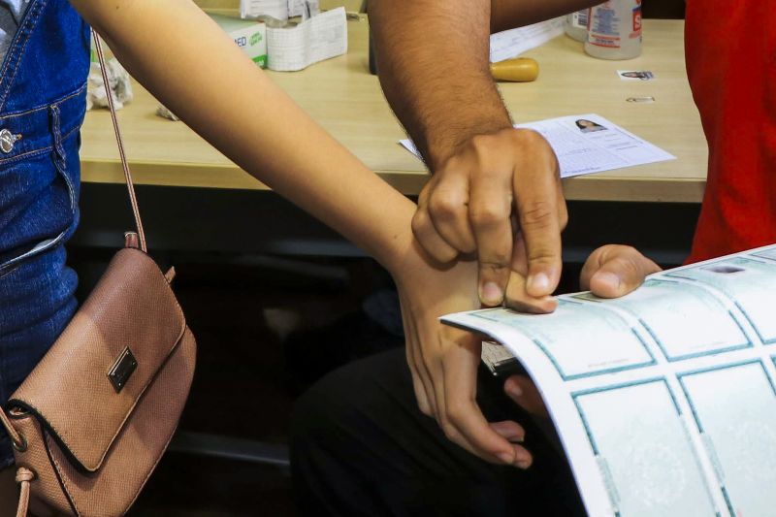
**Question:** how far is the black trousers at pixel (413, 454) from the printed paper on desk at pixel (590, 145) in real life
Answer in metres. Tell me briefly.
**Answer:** They're about 0.36 m apart.

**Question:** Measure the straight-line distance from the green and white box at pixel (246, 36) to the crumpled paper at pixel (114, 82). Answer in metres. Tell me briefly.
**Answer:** Close to 0.16 m.

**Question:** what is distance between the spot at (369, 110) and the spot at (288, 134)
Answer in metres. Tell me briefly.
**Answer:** approx 0.40 m

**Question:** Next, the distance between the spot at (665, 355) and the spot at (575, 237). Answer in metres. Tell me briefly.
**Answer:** My estimate is 0.68 m.

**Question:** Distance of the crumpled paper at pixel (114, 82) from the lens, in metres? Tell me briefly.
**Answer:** Roughly 1.44 m from the viewpoint.

